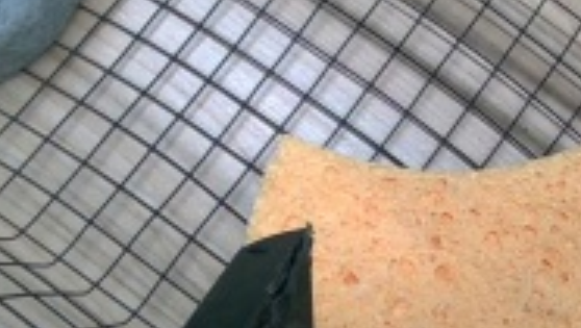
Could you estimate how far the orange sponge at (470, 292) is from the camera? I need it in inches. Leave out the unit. 5.8
